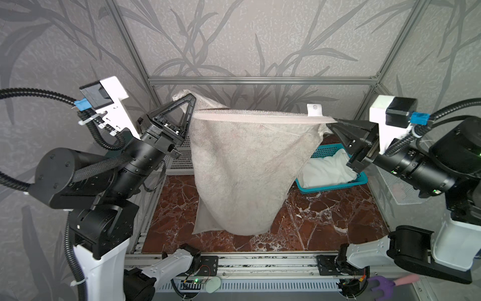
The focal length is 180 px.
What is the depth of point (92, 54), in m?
0.66
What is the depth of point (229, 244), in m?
0.82
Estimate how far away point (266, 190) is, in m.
0.63
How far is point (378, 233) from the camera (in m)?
0.84
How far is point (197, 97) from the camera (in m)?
0.33
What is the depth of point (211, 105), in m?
0.35
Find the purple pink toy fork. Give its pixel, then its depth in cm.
(387, 285), 71.7 cm
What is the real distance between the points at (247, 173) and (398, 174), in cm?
37.1
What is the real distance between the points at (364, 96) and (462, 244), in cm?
91.2
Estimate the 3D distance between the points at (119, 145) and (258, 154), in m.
0.30
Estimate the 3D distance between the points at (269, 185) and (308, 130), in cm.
27.0
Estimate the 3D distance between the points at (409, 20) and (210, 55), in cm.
86.6
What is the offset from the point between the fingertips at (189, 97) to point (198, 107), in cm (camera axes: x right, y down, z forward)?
1.4, 1.5, 0.9
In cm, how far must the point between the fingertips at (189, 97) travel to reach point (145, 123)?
8.7
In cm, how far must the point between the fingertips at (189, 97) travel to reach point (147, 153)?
11.8
